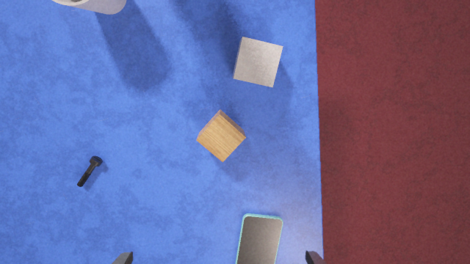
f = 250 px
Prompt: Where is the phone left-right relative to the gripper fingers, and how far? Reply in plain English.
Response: For the phone: 6.7 cm right.

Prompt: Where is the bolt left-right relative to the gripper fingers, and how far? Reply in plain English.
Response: For the bolt: 22.7 cm left.

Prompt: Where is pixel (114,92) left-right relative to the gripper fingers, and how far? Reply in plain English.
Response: For pixel (114,92): 17.4 cm left.

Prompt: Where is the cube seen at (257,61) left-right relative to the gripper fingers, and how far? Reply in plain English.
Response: For the cube seen at (257,61): 5.1 cm right.

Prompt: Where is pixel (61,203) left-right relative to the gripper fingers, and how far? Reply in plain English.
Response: For pixel (61,203): 28.8 cm left.

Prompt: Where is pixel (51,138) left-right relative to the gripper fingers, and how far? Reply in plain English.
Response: For pixel (51,138): 28.7 cm left.

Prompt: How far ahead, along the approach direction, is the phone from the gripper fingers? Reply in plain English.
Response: 29.9 cm along the approach axis.

